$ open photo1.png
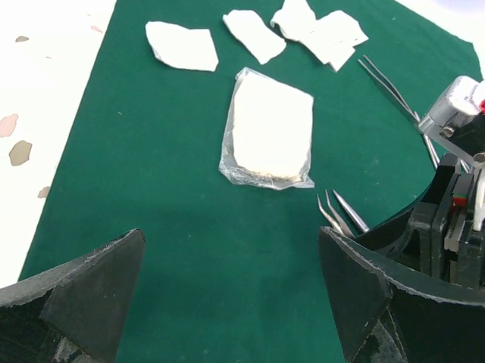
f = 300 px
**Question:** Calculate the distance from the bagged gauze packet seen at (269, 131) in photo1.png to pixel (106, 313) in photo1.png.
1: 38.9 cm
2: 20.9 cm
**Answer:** 2

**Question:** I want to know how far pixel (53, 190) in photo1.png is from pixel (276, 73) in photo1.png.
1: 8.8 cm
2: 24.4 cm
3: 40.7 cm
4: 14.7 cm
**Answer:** 2

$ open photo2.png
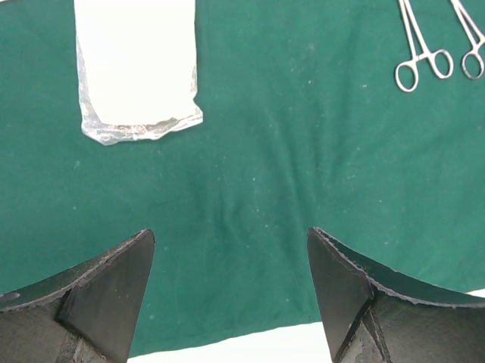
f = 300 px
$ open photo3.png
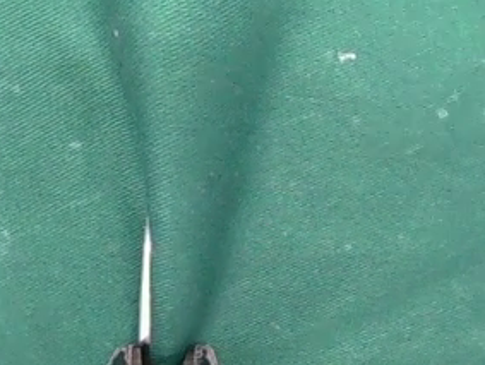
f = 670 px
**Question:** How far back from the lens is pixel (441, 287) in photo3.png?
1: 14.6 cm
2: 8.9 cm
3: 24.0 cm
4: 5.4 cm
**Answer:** 1

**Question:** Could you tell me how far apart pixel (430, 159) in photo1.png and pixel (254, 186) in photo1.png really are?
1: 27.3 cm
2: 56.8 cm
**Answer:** 1

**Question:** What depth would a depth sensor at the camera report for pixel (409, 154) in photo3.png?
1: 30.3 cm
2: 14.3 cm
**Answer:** 2

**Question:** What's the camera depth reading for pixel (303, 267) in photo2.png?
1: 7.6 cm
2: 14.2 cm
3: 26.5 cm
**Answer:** 3

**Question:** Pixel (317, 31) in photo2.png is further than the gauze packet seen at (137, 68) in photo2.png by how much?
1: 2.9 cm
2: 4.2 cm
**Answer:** 2

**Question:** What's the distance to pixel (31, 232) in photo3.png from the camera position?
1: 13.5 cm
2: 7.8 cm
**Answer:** 1

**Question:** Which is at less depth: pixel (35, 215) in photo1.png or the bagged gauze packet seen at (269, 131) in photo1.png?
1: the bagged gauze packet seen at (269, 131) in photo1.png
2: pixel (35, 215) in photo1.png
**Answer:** 2

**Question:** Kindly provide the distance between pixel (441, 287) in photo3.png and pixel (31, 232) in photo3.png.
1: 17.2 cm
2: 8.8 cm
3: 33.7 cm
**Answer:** 2

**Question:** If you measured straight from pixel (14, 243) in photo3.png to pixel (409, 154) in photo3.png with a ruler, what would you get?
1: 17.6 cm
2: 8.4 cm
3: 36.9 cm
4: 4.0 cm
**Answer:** 2

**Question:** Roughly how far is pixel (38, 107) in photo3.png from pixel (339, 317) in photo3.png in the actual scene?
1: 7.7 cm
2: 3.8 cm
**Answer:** 1

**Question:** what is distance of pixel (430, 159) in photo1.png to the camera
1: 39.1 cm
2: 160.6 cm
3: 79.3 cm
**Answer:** 1

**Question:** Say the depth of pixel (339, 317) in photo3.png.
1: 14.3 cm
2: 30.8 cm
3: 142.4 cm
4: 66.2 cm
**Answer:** 1

